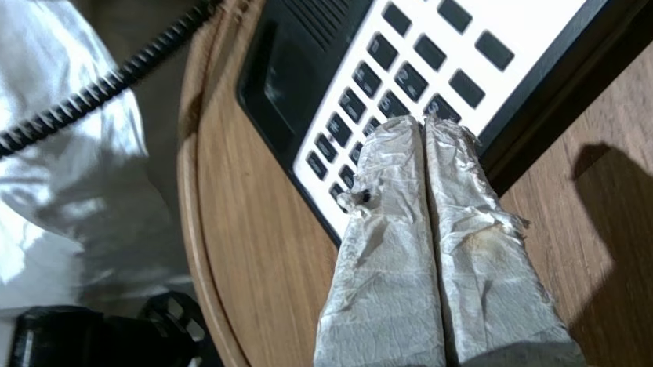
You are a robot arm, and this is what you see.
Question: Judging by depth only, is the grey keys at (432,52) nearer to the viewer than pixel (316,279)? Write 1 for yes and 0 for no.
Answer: 1

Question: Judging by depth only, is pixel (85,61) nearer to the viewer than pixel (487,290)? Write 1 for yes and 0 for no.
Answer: 0

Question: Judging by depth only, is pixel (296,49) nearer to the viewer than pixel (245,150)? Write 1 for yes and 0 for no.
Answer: 1

